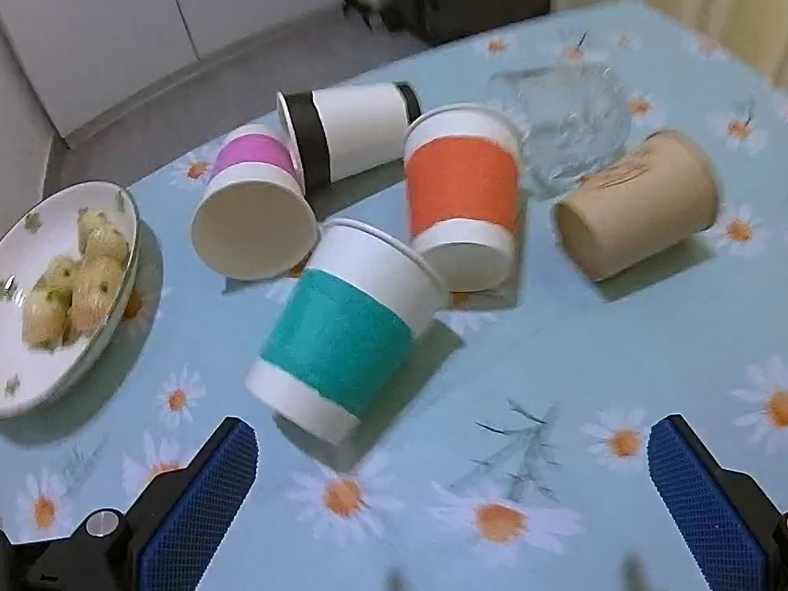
[request] To centre the plain brown cup located at (640, 217) in the frame, would a left or right pan of the camera help?
[reply] right
[request] Rotate this picture by 180°. Which side is the teal-banded cup located at (348, 339) on relative to the plain brown cup located at (640, 217), right or left?
[reply] right
[request] Looking at this photo, which side of the orange-banded cup located at (464, 197) holds the pink-banded cup located at (253, 217), left or right?
[reply] left
